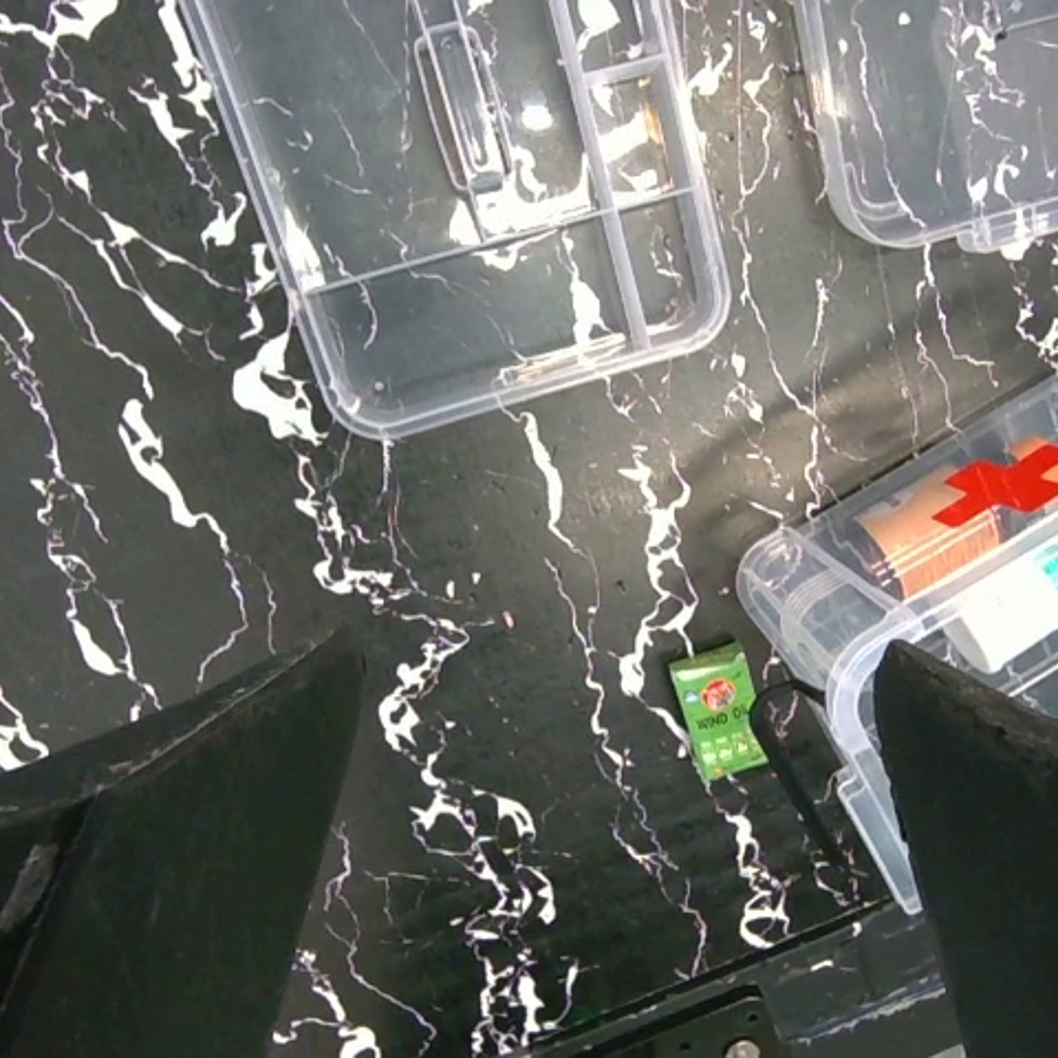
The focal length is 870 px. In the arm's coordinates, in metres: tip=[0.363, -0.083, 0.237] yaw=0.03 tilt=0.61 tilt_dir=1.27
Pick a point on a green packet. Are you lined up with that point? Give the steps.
Green packet: pixel (715, 693)
Going straight down, the gripper lands at: (505, 425)
Error right in the image ≈ 0.086 m
Error up in the image ≈ -0.119 m
Image right, in the arm's axes = (cos(yaw), sin(yaw)) = (cos(0.03), sin(0.03)) = (1.000, 0.030)
Image up, in the arm's axes = (-sin(yaw), cos(yaw)) = (-0.030, 1.000)
Move = error right * image right + error up * image up = 0.086 * (1.000, 0.030) + (-0.119) * (-0.030, 1.000) = (0.090, -0.116) m
New position = tip + move = (0.363, -0.083) + (0.090, -0.116) = (0.453, -0.199) m
Length of the move = sqrt(0.090^2 + (-0.116)^2) = 0.147 m
Lined up (within 0.02 m)? 0.147 >= 0.02, so no
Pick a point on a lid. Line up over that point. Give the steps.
Lid: pixel (479, 192)
Going straight down, the gripper lands at: (505, 425)
Error right in the image ≈ -0.007 m
Error up in the image ≈ 0.089 m
Image right, in the arm's axes = (cos(yaw), sin(yaw)) = (cos(0.03), sin(0.03)) = (1.000, 0.030)
Image up, in the arm's axes = (-sin(yaw), cos(yaw)) = (-0.030, 1.000)
Move = error right * image right + error up * image up = -0.007 * (1.000, 0.030) + 0.089 * (-0.030, 1.000) = (-0.010, 0.089) m
New position = tip + move = (0.363, -0.083) + (-0.010, 0.089) = (0.353, 0.006) m
Length of the move = sqrt((-0.010)^2 + 0.089^2) = 0.090 m
Lined up before the move (within 0.02 m)? 0.090 >= 0.02, so no
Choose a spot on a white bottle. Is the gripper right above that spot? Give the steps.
White bottle: pixel (1043, 589)
Going straight down, the gripper lands at: (505, 425)
Error right in the image ≈ 0.227 m
Error up in the image ≈ -0.071 m
Image right, in the arm's axes = (cos(yaw), sin(yaw)) = (cos(0.03), sin(0.03)) = (1.000, 0.030)
Image up, in the arm's axes = (-sin(yaw), cos(yaw)) = (-0.030, 1.000)
Move = error right * image right + error up * image up = 0.227 * (1.000, 0.030) + (-0.071) * (-0.030, 1.000) = (0.229, -0.064) m
New position = tip + move = (0.363, -0.083) + (0.229, -0.064) = (0.592, -0.147) m
Length of the move = sqrt(0.229^2 + (-0.064)^2) = 0.238 m
Lined up (within 0.02 m)? 0.238 >= 0.02, so no
